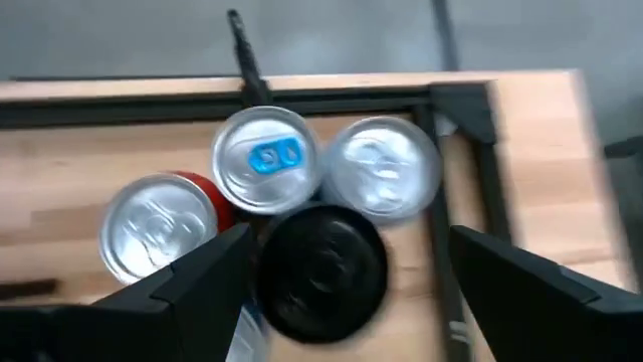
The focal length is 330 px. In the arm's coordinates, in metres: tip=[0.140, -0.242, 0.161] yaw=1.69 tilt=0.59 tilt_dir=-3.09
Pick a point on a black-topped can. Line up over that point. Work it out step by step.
Black-topped can: pixel (322, 263)
Going straight down, the gripper lands at: (351, 239)
Offset right in the image ~ -0.011 m
Offset up in the image ~ -0.010 m
Image right, in the arm's axes = (cos(yaw), sin(yaw)) = (cos(1.69), sin(1.69)) = (-0.119, 0.993)
Image up, in the arm's axes = (-sin(yaw), cos(yaw)) = (-0.993, -0.119)
Move = offset right * image right + offset up * image up = -0.011 * (-0.119, 0.993) + (-0.010) * (-0.993, -0.119) = (0.011, -0.010) m
Target = tip + move = (0.140, -0.242) + (0.011, -0.010) = (0.151, -0.252) m
Distance to move = sqrt(0.011**2 + (-0.010)**2) = 0.015 m
Lined up before the move (within 0.02 m)? 0.015 < 0.02, so yes
